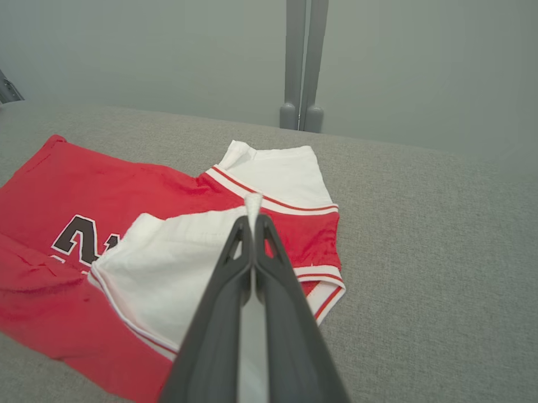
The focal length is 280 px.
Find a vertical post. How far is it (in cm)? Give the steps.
Location: (300, 61)
Opposite edges: (285, 64), (321, 66)
Apparent span = √((321 - 285)² + (66 - 64)²) = 36 px
Actual span ≈ 7.7 cm
Depth = focal length × actual span / apparent span = 280 × 7.7 / 36 = 59.9 cm
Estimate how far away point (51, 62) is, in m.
0.82
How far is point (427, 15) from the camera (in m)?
0.47
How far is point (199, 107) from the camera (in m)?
0.78
